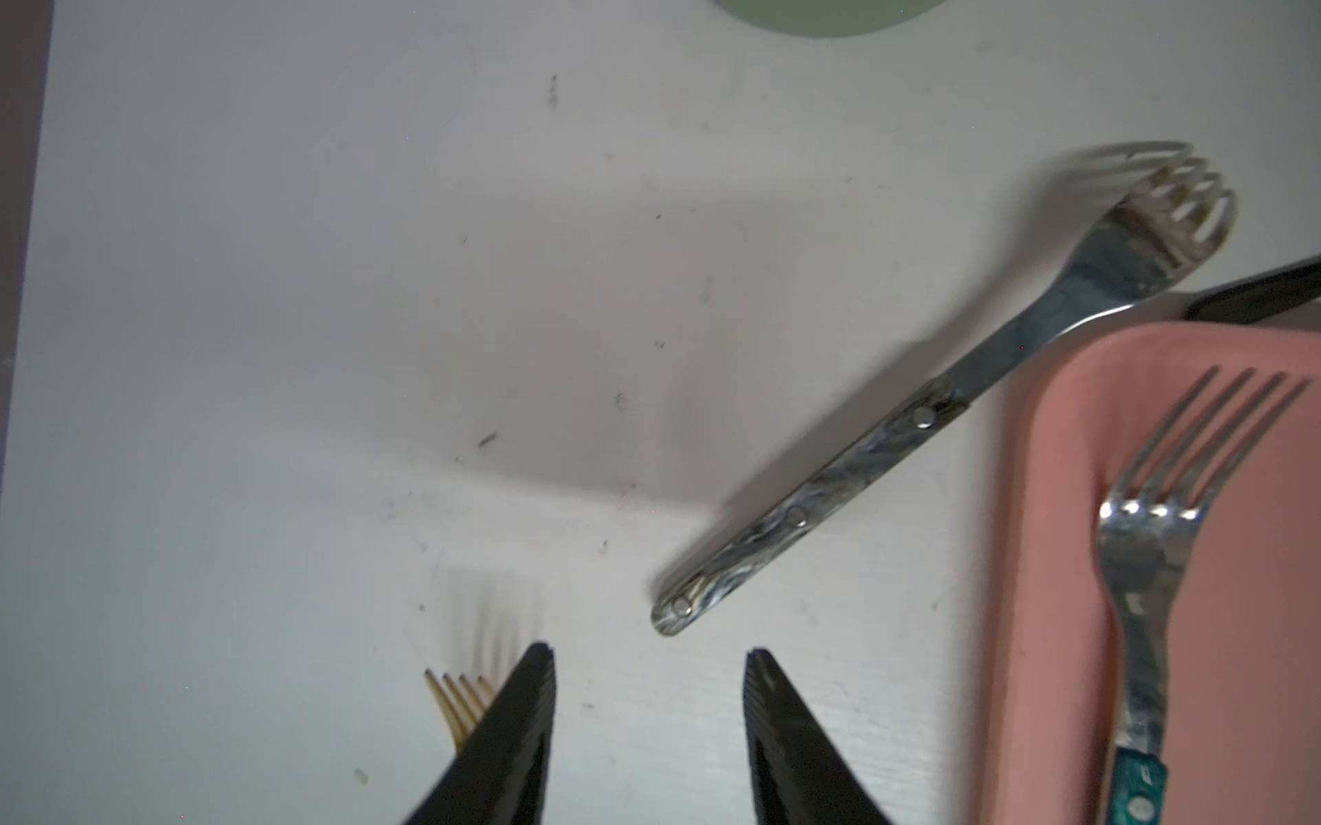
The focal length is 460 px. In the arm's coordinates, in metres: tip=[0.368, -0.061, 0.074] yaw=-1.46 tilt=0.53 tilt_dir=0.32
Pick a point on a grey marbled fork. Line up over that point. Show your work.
Grey marbled fork: pixel (894, 436)
Spot straight below the gripper: (675, 573)
Offset right in the image ≈ 0.066 m
Offset up in the image ≈ 0.043 m
Image right, in the arm's axes = (cos(yaw), sin(yaw)) = (cos(-1.46), sin(-1.46)) = (0.111, -0.994)
Image up, in the arm's axes = (-sin(yaw), cos(yaw)) = (0.994, 0.111)
Move = offset right · image right + offset up · image up = 0.066 · (0.111, -0.994) + 0.043 · (0.994, 0.111) = (0.050, -0.061) m
Goal = tip + move = (0.368, -0.061) + (0.050, -0.061) = (0.418, -0.122) m
Distance to move = √(0.050² + (-0.061)²) = 0.079 m
Lined up to begin with (within 0.02 m)? 0.079 ≥ 0.02, so no
